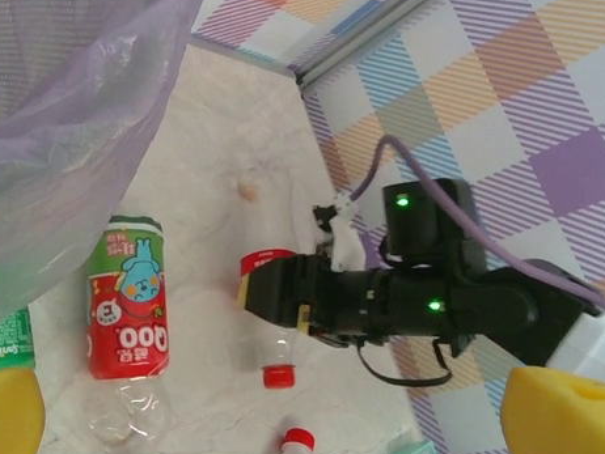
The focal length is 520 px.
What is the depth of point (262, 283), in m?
0.463
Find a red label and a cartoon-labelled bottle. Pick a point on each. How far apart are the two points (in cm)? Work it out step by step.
Red label: pixel (127, 330), depth ≈ 37.4 cm
Cartoon-labelled bottle: pixel (127, 408), depth ≈ 41.0 cm
Gap across the image ≈ 7.3 cm
Depth gap = 41.0 - 37.4 = 3.6 cm
Distance = √(gap across the image² + depth gap²) = √(7.3² + 3.6²) = 8.1 cm
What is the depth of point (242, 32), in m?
0.753
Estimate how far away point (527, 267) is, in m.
0.351
